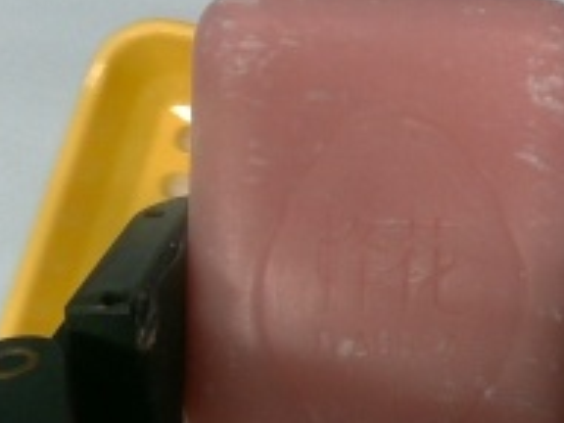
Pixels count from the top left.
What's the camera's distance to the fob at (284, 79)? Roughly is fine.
Not in the image.

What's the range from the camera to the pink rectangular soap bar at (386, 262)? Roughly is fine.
7 centimeters.

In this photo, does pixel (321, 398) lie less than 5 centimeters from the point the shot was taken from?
No.

